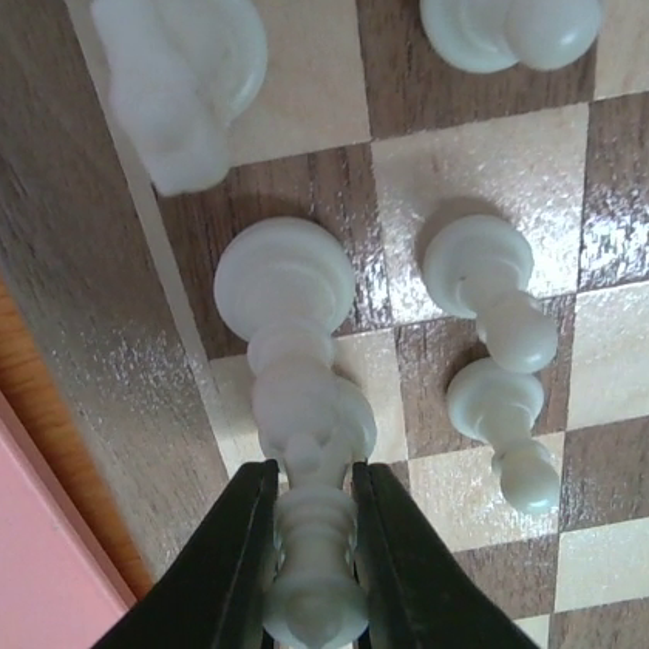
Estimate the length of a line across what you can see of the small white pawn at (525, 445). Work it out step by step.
Real size ≈ 2.4 cm
Endpoints: (468, 364), (558, 492)
Size in the image = √((558 - 468)² + (492 - 364)²) = 156 px
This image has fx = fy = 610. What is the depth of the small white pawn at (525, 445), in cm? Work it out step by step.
Distance from the camera = focal length × real size / size in the image = 610 × 2.4 / 156 = 9.4 cm
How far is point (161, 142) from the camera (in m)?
0.047
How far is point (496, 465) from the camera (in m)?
0.090
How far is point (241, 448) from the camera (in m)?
0.106
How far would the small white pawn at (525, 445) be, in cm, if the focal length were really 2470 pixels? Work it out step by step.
Distance from the camera = focal length × real size / size in the image = 2470 × 2.4 / 156 = 38.0 cm
